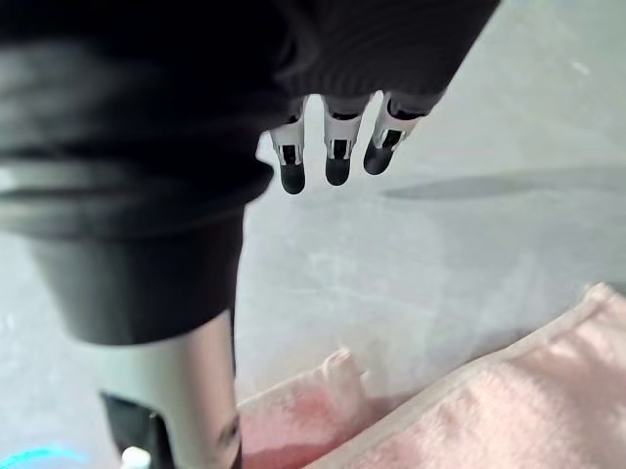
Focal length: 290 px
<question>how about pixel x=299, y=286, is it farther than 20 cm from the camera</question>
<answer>yes</answer>
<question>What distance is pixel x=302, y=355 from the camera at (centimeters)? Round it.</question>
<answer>26 cm</answer>
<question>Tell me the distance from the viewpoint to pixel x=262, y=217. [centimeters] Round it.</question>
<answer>30 cm</answer>
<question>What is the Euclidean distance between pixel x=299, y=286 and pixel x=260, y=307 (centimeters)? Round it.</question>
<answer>4 cm</answer>
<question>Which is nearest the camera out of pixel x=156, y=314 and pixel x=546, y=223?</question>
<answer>pixel x=156, y=314</answer>
